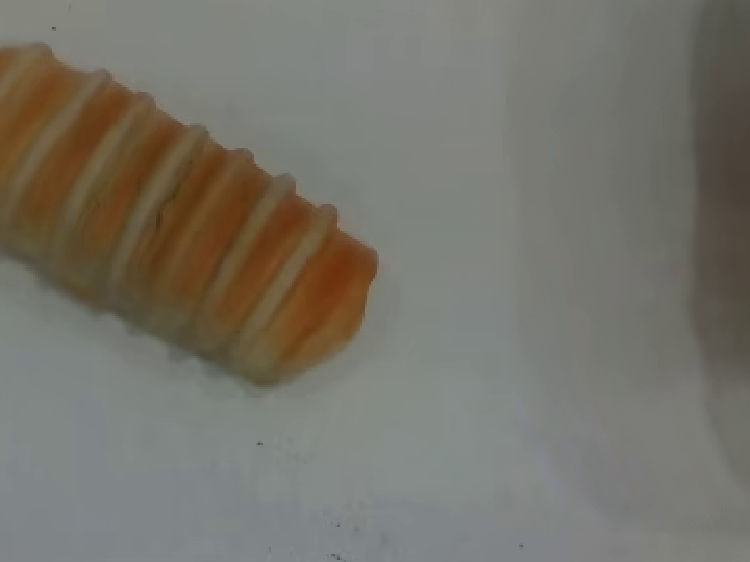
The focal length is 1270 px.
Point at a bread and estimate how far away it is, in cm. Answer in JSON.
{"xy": [159, 223], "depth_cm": 34.1}
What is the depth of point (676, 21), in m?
0.440
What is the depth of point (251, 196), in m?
0.349
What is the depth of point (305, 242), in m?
0.349
